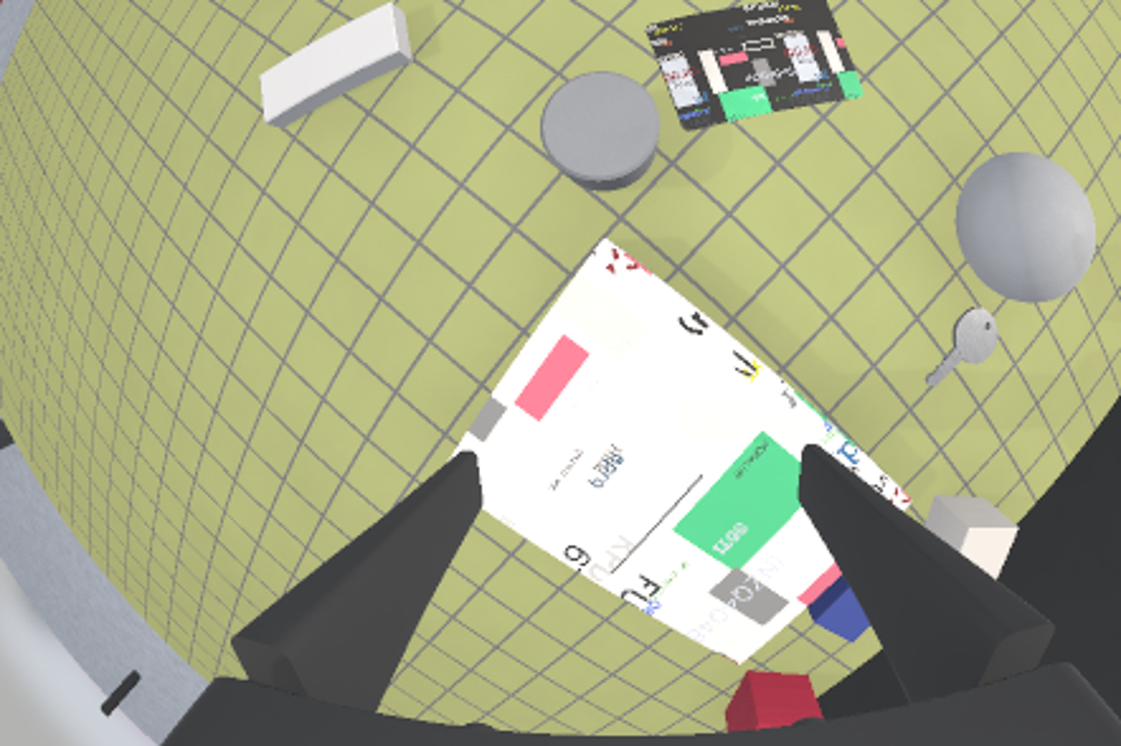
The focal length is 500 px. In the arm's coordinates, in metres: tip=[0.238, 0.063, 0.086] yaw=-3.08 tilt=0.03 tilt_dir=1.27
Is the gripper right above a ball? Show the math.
Ball: pixel (1025, 227)
Spot straight below the gripper: (640, 410)
Gap right in the picture ≈ 0.145 m
Gap up in the picture ≈ 0.080 m
Picture right, in the arm's axes = (cos(yaw), sin(yaw)) = (cos(-3.08), sin(-3.08)) = (-0.998, -0.062)
Picture up, in the arm's axes = (-sin(yaw), cos(yaw)) = (0.062, -0.998)
Move = gap right * picture right + gap up * picture up = 0.145 * (-0.998, -0.062) + 0.080 * (0.062, -0.998) = (-0.140, -0.089) m
New position = tip + move = (0.238, 0.063) + (-0.140, -0.089) = (0.098, -0.026) m
Length of the move = sqrt((-0.140)^2 + (-0.089)^2) = 0.166 m
Lined up (within 0.02 m)? 0.166 >= 0.02, so no
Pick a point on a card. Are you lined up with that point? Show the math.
Card: pixel (754, 62)
Spot straight below the gripper: (640, 410)
Gap right in the picture ≈ 0.051 m
Gap up in the picture ≈ 0.147 m
Picture right, in the arm's axes = (cos(yaw), sin(yaw)) = (cos(-3.08), sin(-3.08)) = (-0.998, -0.062)
Picture up, in the arm's axes = (-sin(yaw), cos(yaw)) = (0.062, -0.998)
Move = gap right * picture right + gap up * picture up = 0.051 * (-0.998, -0.062) + 0.147 * (0.062, -0.998) = (-0.042, -0.150) m
New position = tip + move = (0.238, 0.063) + (-0.042, -0.150) = (0.196, -0.087) m
Length of the move = sqrt((-0.042)^2 + (-0.150)^2) = 0.156 m
Lined up (within 0.02 m)? 0.156 >= 0.02, so no
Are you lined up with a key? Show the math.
Key: pixel (967, 343)
Spot straight below the gripper: (640, 410)
Gap right in the picture ≈ 0.161 m
Gap up in the picture ≈ 0.025 m
Picture right, in the arm's axes = (cos(yaw), sin(yaw)) = (cos(-3.08), sin(-3.08)) = (-0.998, -0.062)
Picture up, in the arm's axes = (-sin(yaw), cos(yaw)) = (0.062, -0.998)
Move = gap right * picture right + gap up * picture up = 0.161 * (-0.998, -0.062) + 0.025 * (0.062, -0.998) = (-0.159, -0.035) m
New position = tip + move = (0.238, 0.063) + (-0.159, -0.035) = (0.079, 0.028) m
Length of the move = sqrt((-0.159)^2 + (-0.035)^2) = 0.163 m
Lined up (within 0.02 m)? 0.163 >= 0.02, so no
